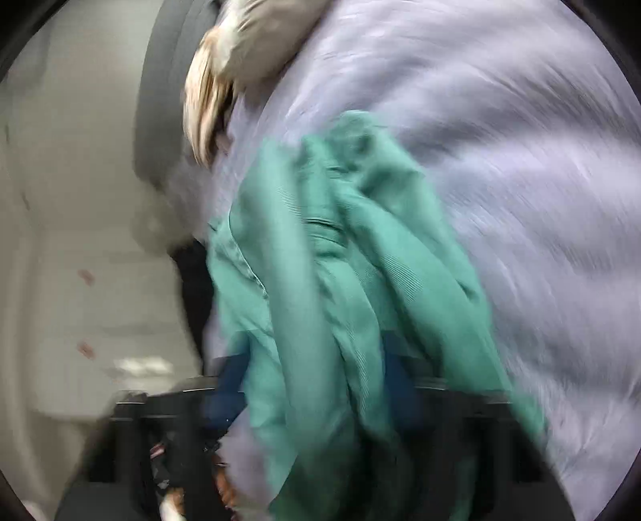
Estimate how far from the lens the green garment @ <341, 280> is. (Unit: cm) A rough figure will do. Just the number.

11

How far is it from the grey headboard @ <160, 100> over to the green garment @ <341, 280>? (Unit: cm) A rough figure will do. Just the number.

159

camera to the grey headboard @ <160, 100> distance pls
(Unit: cm) A rough figure will do. Just the number.

95

Which is farther away in this picture, pixel <136, 330> or pixel <263, 115>?

pixel <136, 330>

Which one is less deep in the scene, pixel <383, 303> or pixel <150, 215>?

pixel <383, 303>

At what distance from the camera does pixel <224, 73> appear? (Unit: cm) A rough figure will do. Just the number.

29

In terms of distance from the camera, does pixel <223, 148> exceed pixel <428, 170>?

Yep.

